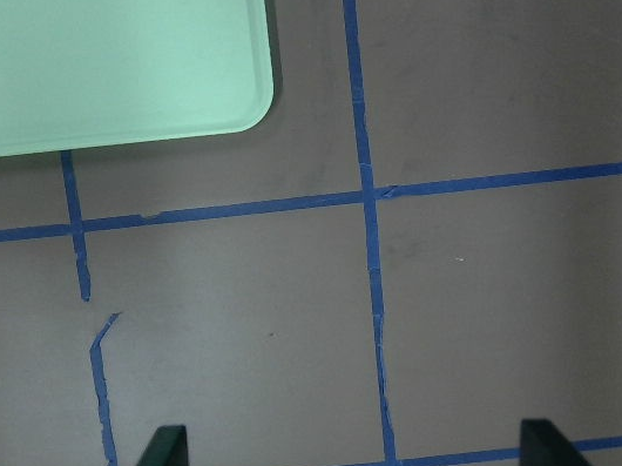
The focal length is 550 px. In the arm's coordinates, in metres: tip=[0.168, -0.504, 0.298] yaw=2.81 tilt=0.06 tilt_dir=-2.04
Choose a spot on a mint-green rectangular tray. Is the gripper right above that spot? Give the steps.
Mint-green rectangular tray: at (63, 52)
Where the gripper would land: (324, 290)
Error right in the image ≈ -0.204 m
Error up in the image ≈ 0.198 m
Image right, in the arm's axes = (cos(yaw), sin(yaw)) = (cos(2.81), sin(2.81)) = (-0.946, 0.326)
Image up, in the arm's axes = (-sin(yaw), cos(yaw)) = (-0.326, -0.946)
Move = error right × image right + error up × image up = -0.204 × (-0.946, 0.326) + 0.198 × (-0.326, -0.946) = (0.128, -0.254) m
Goal = tip + move = (0.168, -0.504) + (0.128, -0.254) = (0.296, -0.758) m
Length of the move = √(0.128² + (-0.254)²) = 0.284 m
Lined up (within 0.02 m)? 0.284 ≥ 0.02, so no
